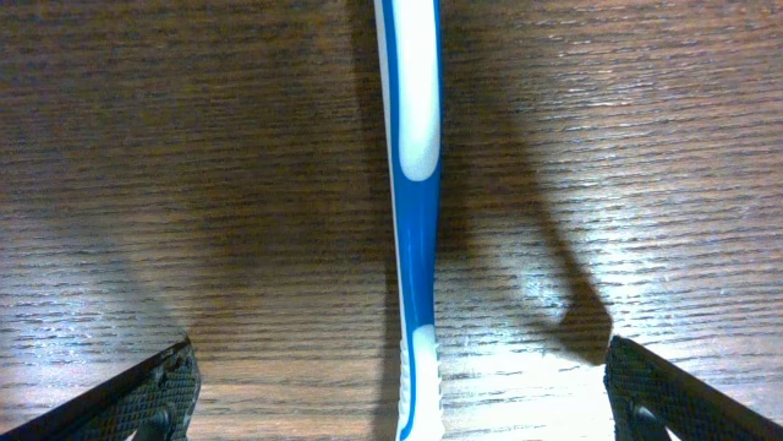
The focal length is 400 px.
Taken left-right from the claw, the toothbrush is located 0.003 m to the right.
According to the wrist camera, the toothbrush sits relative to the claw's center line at 0.074 m up.
